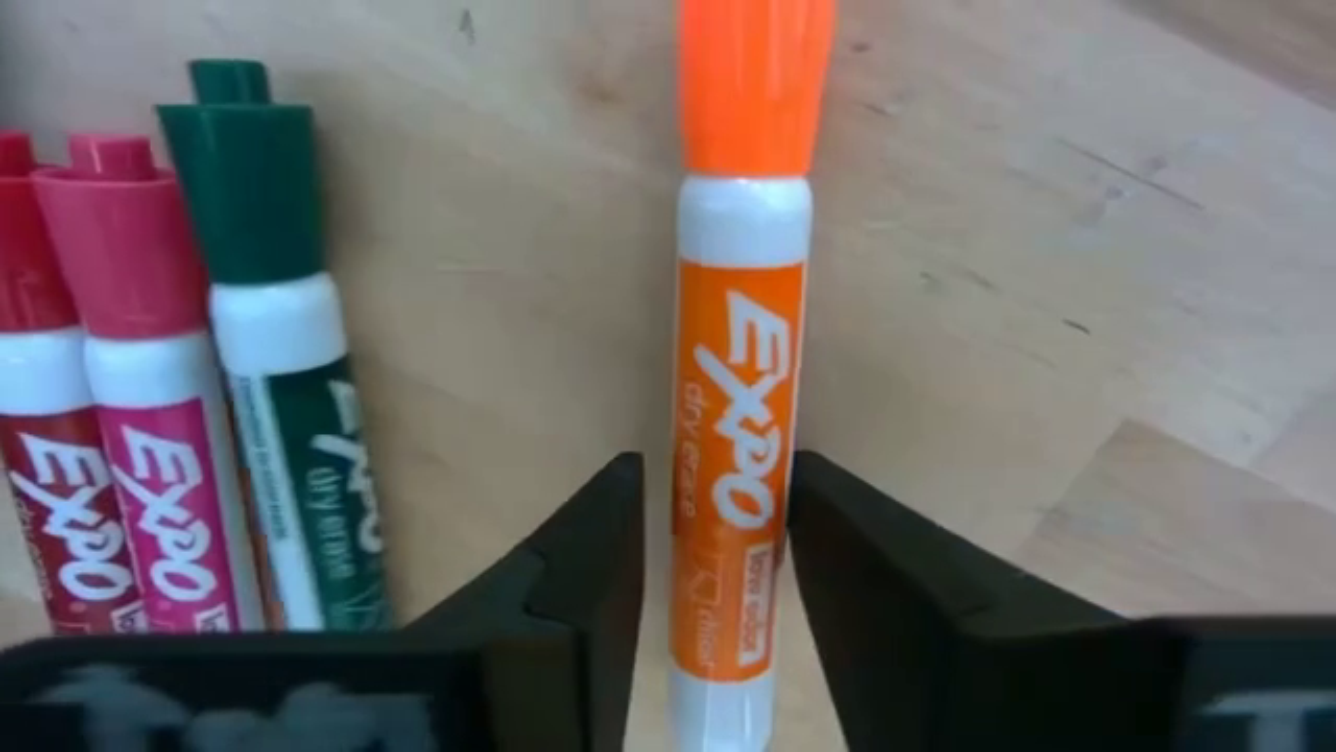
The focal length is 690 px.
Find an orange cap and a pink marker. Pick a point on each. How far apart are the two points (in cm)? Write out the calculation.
Orange cap: at (754, 40), depth ≈ 7.2 cm
Pink marker: at (113, 205), depth ≈ 9.1 cm
Difference across the image ≈ 8.5 cm
Depth difference = 9.1 - 7.2 = 1.9 cm
Total distance = √(difference across the image² + depth difference²) = √(8.5² + 1.9²) = 8.7 cm
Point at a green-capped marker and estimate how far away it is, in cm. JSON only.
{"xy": [239, 136], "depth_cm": 8.5}
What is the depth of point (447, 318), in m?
0.104
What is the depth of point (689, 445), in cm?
9.0
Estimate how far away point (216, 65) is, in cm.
8.7
